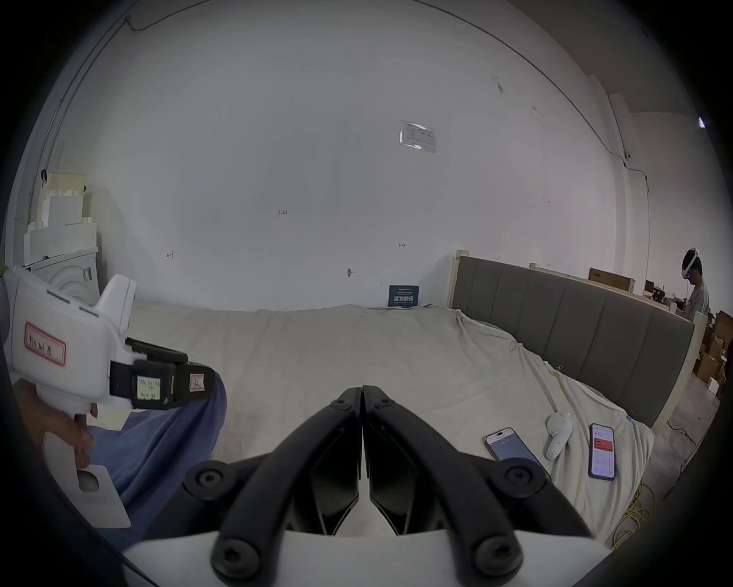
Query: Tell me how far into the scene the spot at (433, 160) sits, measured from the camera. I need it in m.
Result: approx. 1.048 m
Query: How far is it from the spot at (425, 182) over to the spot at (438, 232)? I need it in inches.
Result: approx. 11.6 in
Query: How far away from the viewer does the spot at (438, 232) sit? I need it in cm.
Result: approx. 116.2 cm
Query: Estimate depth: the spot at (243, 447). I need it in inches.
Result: approx. 10.8 in
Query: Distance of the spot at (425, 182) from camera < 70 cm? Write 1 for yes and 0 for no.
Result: 0
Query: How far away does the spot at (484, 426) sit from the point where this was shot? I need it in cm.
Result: approx. 36.0 cm
